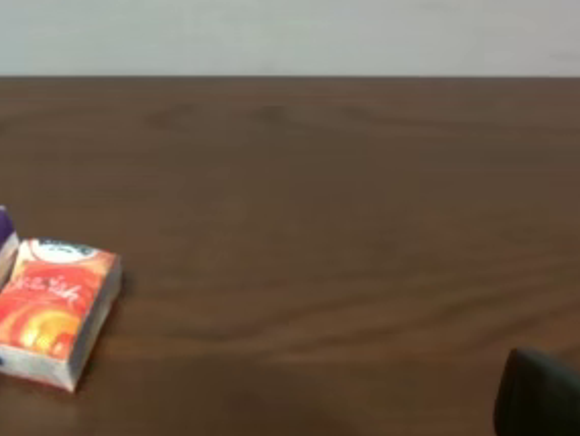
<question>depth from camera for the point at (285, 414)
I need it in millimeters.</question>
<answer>298 millimeters.</answer>
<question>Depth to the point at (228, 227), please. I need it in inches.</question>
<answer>15.9 inches.</answer>
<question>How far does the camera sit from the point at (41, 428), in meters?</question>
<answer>0.271 meters.</answer>
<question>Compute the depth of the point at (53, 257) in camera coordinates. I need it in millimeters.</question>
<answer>310 millimeters.</answer>
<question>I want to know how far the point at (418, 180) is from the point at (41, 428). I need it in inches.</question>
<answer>11.8 inches.</answer>
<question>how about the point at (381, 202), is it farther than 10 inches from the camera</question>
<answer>Yes.</answer>
